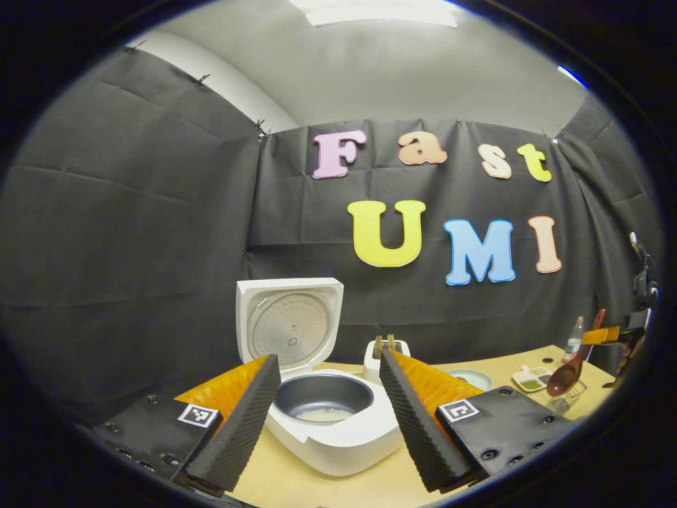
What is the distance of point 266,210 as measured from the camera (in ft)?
3.711

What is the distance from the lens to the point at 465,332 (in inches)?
32.53

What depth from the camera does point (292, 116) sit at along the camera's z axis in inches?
101.68

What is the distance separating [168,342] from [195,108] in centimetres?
119.1

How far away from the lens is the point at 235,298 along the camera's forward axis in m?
0.993

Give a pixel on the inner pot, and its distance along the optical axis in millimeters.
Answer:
(322, 398), 497 millimeters

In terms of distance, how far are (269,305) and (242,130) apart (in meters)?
1.241

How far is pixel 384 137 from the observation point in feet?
3.476

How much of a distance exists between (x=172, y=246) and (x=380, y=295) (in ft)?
2.882

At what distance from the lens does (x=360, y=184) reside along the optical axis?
1045 millimetres

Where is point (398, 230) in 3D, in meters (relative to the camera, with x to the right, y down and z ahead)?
(0.267, -0.118, 0.965)

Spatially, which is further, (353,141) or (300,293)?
(353,141)

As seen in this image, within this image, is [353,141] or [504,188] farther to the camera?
[353,141]

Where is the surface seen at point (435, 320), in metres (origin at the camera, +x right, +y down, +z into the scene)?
(0.424, 0.323, 0.872)

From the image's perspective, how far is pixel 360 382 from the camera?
0.462 m

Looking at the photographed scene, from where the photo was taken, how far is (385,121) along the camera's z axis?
42.36 inches

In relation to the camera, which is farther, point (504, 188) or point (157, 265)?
point (504, 188)

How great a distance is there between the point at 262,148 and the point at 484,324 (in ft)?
5.424
